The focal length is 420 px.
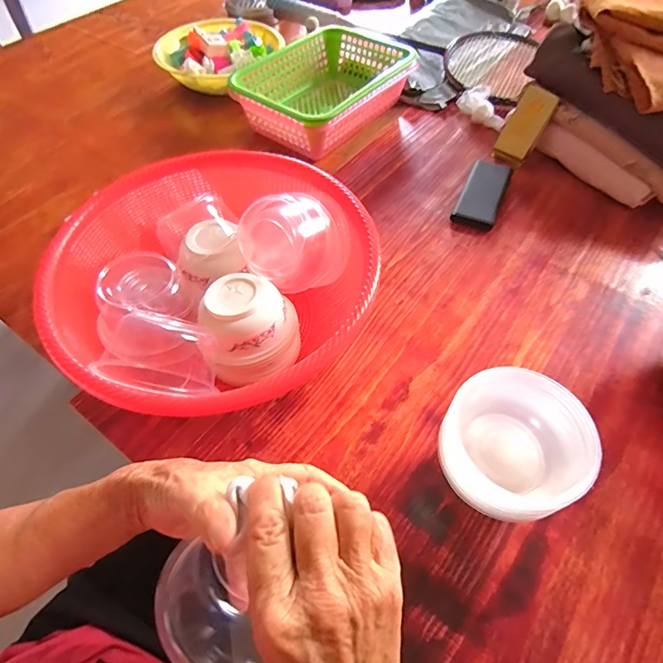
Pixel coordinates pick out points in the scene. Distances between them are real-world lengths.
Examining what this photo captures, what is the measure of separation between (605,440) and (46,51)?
1337mm

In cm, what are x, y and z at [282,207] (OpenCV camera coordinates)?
(-5.8, -14.7, 49.4)

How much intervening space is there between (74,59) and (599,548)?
1311 mm

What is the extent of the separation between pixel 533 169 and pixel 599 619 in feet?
2.044

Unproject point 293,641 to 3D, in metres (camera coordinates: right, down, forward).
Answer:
(-0.017, 0.137, 0.185)

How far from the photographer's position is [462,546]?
39.3 centimetres

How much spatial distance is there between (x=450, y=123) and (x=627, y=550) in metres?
0.719

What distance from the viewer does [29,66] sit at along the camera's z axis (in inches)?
36.87

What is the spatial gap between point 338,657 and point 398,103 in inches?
34.22

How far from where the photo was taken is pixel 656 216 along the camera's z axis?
2.052ft

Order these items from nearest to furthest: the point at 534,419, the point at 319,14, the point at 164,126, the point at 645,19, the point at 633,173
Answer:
the point at 534,419, the point at 645,19, the point at 633,173, the point at 164,126, the point at 319,14

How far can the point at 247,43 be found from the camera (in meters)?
0.845

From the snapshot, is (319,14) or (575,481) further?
(319,14)

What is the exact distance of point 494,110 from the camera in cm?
75.5

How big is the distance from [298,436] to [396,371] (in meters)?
0.137

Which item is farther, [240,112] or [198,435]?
[240,112]

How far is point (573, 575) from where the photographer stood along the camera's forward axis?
376mm

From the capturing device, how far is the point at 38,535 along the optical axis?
0.277 metres

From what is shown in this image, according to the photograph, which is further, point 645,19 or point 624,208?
point 624,208

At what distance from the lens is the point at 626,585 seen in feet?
1.220

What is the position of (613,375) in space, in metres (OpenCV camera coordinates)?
(0.328, 0.052, 0.485)

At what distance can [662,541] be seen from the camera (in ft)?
1.280

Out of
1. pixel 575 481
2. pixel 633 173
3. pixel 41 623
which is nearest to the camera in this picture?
pixel 575 481
